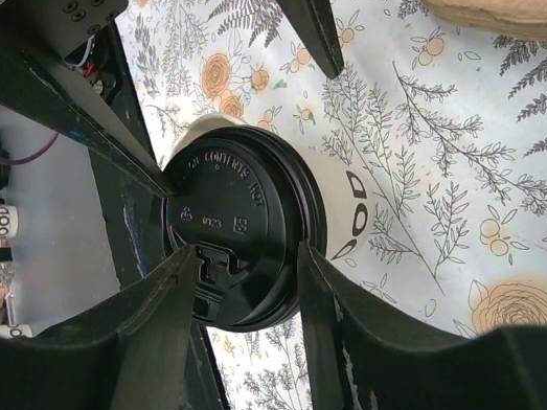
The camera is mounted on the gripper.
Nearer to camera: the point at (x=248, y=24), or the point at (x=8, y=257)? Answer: point at (x=248, y=24)
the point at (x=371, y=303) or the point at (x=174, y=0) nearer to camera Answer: point at (x=371, y=303)
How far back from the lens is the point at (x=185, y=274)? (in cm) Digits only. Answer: 12.2
